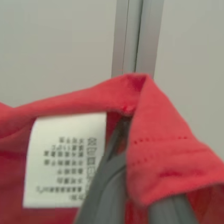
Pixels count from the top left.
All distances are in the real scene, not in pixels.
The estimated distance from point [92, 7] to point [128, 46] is 8.1cm.
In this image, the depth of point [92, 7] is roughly 39.9cm.
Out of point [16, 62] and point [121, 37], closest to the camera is point [121, 37].
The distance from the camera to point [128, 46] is 39.7cm.
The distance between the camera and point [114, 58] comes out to 40.9cm.
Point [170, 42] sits 37.2cm from the camera.
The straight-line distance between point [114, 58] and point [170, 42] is 9.1cm.
